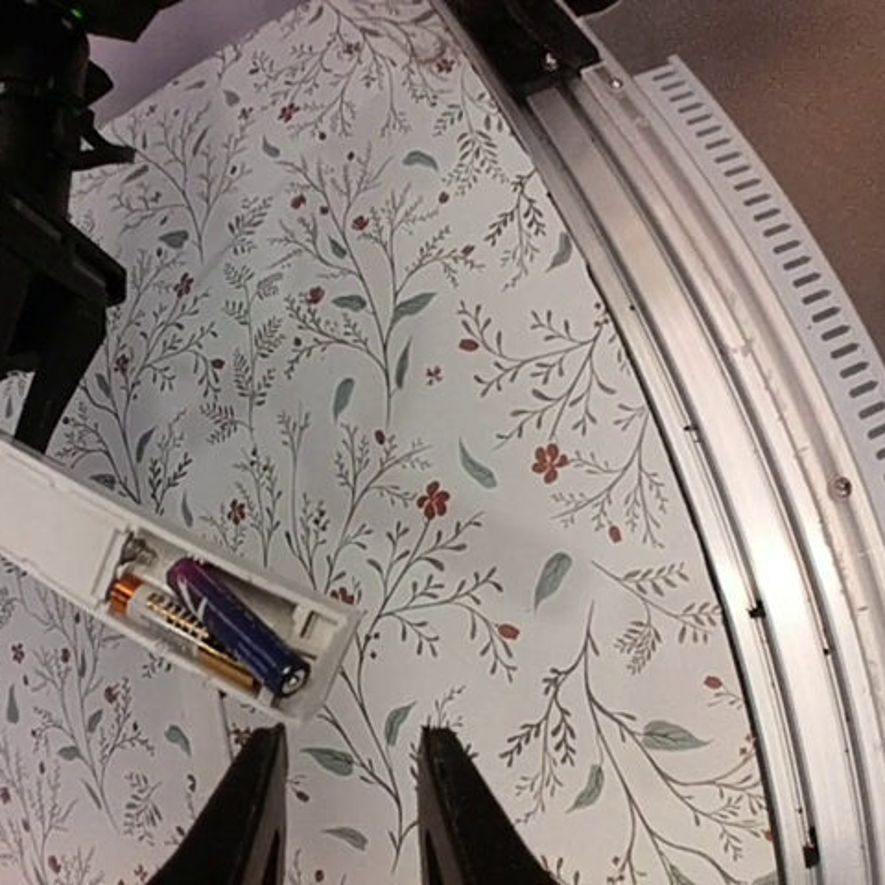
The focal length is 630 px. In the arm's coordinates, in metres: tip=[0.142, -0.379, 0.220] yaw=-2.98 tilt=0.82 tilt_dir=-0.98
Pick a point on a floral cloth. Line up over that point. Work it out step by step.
Floral cloth: pixel (362, 377)
Spot straight below the gripper: (533, 662)
Error right in the picture ≈ -0.088 m
Error up in the picture ≈ 0.160 m
Picture right, in the arm's axes = (cos(yaw), sin(yaw)) = (cos(-2.98), sin(-2.98)) = (-0.987, -0.161)
Picture up, in the arm's axes = (-sin(yaw), cos(yaw)) = (0.161, -0.987)
Move = error right × picture right + error up × picture up = -0.088 × (-0.987, -0.161) + 0.160 × (0.161, -0.987) = (0.113, -0.144) m
Goal = tip + move = (0.142, -0.379) + (0.113, -0.144) = (0.255, -0.523) m
Distance to move = √(0.113² + (-0.144)²) = 0.183 m
Lined up before the move (within 0.02 m)? 0.183 ≥ 0.02, so no
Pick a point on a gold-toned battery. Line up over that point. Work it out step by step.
Gold-toned battery: pixel (168, 613)
Spot straight below the gripper: (533, 662)
Error right in the picture ≈ -0.058 m
Error up in the picture ≈ 0.024 m
Picture right, in the arm's axes = (cos(yaw), sin(yaw)) = (cos(-2.98), sin(-2.98)) = (-0.987, -0.161)
Picture up, in the arm's axes = (-sin(yaw), cos(yaw)) = (0.161, -0.987)
Move = error right × picture right + error up × picture up = -0.058 × (-0.987, -0.161) + 0.024 × (0.161, -0.987) = (0.061, -0.014) m
Goal = tip + move = (0.142, -0.379) + (0.061, -0.014) = (0.203, -0.393) m
Distance to move = √(0.061² + (-0.014)²) = 0.063 m
Lined up before the move (within 0.02 m)? 0.063 ≥ 0.02, so no
